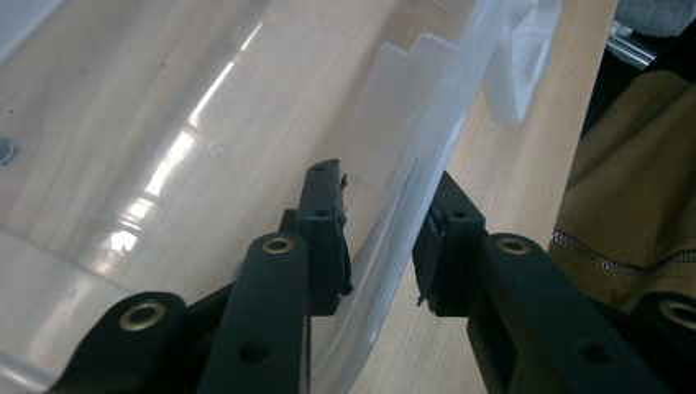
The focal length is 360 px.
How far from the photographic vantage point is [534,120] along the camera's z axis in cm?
20.2

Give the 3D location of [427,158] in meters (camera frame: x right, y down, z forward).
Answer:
(0.017, -0.008, 0.073)

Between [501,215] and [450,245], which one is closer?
[450,245]

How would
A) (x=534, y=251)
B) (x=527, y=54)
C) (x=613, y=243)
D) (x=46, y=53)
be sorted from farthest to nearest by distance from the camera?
1. (x=613, y=243)
2. (x=46, y=53)
3. (x=527, y=54)
4. (x=534, y=251)

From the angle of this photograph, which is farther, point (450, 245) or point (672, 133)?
point (672, 133)

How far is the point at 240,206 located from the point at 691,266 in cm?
21.1

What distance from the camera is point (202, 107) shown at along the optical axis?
0.173 metres

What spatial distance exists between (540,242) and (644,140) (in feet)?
0.429

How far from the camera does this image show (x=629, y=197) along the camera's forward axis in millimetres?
226

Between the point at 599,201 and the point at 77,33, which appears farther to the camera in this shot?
the point at 599,201

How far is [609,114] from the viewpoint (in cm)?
27.8

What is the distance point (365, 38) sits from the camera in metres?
0.198

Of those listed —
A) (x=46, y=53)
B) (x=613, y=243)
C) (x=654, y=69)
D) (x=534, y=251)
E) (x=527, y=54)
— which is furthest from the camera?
(x=654, y=69)

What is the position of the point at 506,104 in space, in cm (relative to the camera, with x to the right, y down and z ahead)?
(5.9, -3.4, 12.9)

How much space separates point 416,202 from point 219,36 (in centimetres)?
16.2

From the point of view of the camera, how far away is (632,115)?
0.268m

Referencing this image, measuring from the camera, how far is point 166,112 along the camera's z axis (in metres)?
0.170

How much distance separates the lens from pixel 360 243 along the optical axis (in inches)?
6.71

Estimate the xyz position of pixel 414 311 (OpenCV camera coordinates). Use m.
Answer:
(0.032, 0.053, 0.165)

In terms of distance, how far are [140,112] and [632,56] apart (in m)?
1.365

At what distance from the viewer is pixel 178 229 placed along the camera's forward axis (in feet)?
0.516

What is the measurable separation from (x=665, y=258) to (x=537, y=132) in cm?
9.2

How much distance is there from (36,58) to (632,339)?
0.240 m
